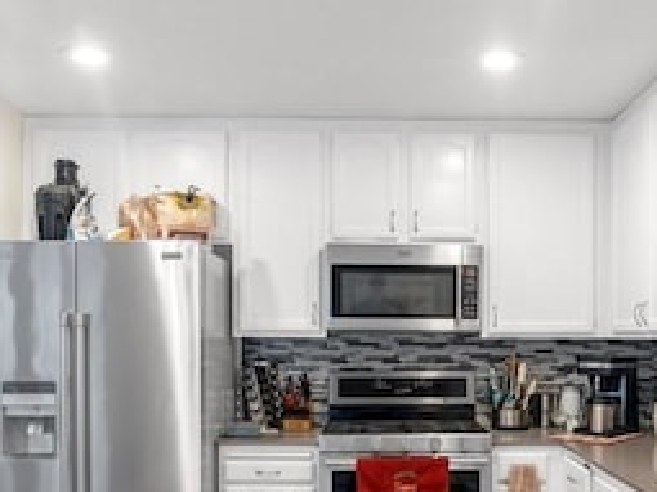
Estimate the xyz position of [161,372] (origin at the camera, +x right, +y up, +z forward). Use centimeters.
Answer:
(-69, -54, 316)

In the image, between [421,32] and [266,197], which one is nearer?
[421,32]

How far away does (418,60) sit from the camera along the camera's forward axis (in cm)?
296

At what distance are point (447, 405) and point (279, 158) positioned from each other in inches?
57.7

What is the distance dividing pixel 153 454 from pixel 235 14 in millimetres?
1749

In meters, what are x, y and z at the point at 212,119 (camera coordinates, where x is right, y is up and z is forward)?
(-0.55, 0.59, 3.83)

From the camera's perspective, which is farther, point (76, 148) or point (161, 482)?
point (76, 148)

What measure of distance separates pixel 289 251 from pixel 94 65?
3.82 feet

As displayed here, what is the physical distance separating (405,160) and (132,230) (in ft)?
4.34

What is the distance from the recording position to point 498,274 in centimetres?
361

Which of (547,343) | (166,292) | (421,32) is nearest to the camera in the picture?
(421,32)

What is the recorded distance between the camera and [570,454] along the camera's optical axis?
3019 millimetres

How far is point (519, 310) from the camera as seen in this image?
3584 mm

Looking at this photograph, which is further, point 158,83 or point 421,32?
point 158,83

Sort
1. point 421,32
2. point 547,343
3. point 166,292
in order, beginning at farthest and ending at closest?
point 547,343 > point 166,292 > point 421,32

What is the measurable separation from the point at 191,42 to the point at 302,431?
179 centimetres

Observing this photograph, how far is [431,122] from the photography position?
12.3 feet

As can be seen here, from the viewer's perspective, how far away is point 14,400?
3.13m

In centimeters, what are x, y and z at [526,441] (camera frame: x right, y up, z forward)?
(90, -89, 322)

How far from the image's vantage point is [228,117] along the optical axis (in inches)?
150

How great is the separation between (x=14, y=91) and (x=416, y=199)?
1.85 m

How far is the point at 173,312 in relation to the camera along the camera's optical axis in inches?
126

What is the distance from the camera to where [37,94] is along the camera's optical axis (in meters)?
3.55
